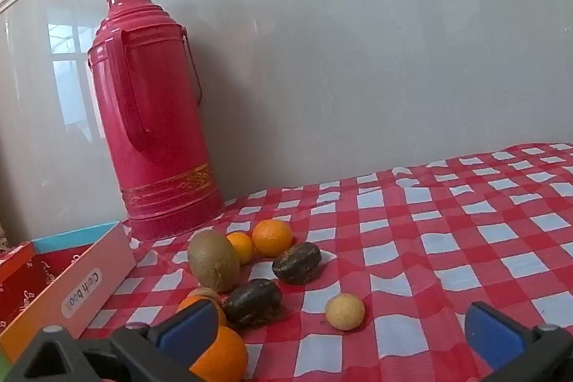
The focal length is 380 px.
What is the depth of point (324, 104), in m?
0.579
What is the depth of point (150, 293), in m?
0.340
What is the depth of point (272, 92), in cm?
57.3
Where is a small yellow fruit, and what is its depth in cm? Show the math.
Pixel: (345, 309)
Edge pixels: (327, 321), (362, 303)
Span in the image = sqrt((362 - 327)**2 + (321 - 303)**2) = 39 px
Physical span ~ 2.5 cm
Distance from the camera = focal length * physical span / span in the image = 380 * 2.5 / 39 = 24.4 cm
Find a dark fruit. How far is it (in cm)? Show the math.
Pixel: (297, 264)
Edge pixels: (287, 249), (310, 279)
Span in the image = sqrt((310 - 287)**2 + (279 - 249)**2) = 38 px
Physical span ~ 3.2 cm
Distance from the camera = focal length * physical span / span in the image = 380 * 3.2 / 38 = 32.0 cm
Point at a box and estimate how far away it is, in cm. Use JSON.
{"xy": [61, 278], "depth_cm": 26.4}
